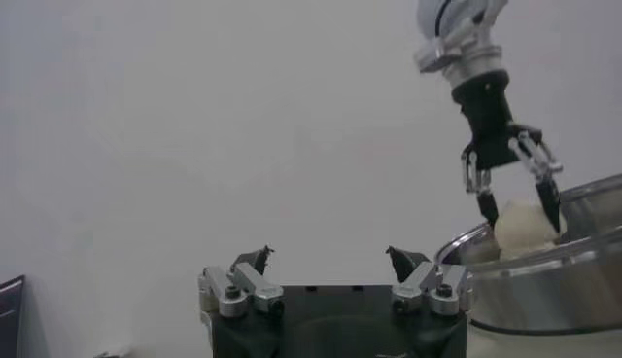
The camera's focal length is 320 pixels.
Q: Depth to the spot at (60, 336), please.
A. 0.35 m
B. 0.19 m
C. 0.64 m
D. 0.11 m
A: C
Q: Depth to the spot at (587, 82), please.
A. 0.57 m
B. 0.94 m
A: A
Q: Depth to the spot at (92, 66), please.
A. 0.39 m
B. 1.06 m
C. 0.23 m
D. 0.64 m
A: D
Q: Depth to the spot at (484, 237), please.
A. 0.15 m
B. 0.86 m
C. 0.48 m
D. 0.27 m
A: C
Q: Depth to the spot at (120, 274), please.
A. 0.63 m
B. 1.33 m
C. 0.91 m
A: A
